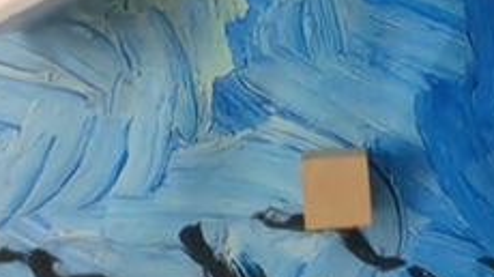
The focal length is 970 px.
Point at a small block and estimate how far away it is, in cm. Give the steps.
Position in the image: (333, 168)
Edge pixels: (333, 150), (339, 229)
Size in pixels = √((339 - 333)² + (229 - 150)²) = 79 px
Actual size ≈ 3.3 cm
Depth = focal length · actual size / size in pixels = 970 · 3.3 / 79 = 40.5 cm
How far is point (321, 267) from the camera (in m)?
0.435
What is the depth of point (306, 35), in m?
0.428
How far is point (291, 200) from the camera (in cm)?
43.4
